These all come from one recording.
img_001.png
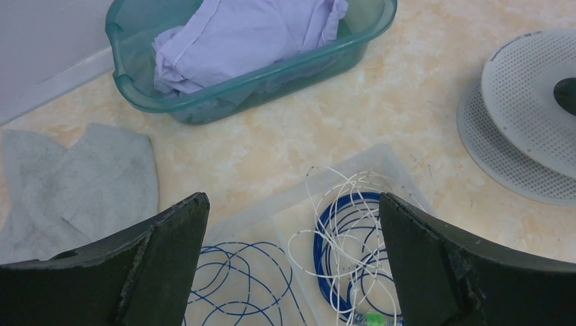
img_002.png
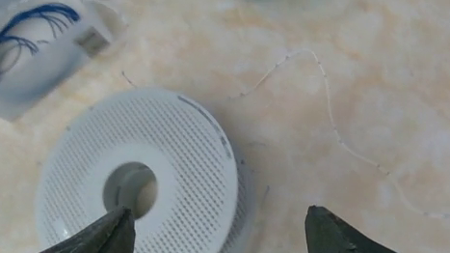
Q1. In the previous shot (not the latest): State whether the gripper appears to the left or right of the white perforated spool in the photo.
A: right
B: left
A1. B

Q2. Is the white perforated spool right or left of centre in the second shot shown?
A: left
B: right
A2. A

